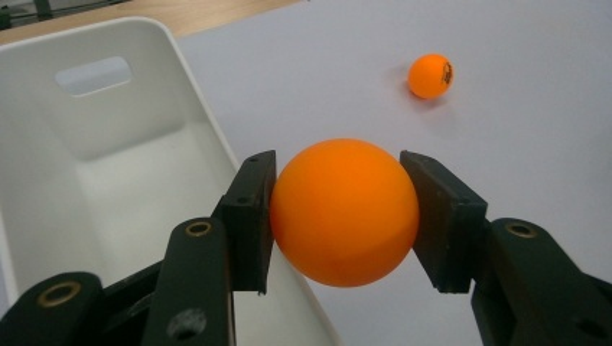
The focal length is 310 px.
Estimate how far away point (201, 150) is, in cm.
24.9
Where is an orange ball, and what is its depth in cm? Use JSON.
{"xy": [430, 74], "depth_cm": 28.0}
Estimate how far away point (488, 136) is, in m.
0.29
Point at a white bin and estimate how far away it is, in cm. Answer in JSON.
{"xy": [117, 162], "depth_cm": 23.9}
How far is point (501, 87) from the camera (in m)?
0.33
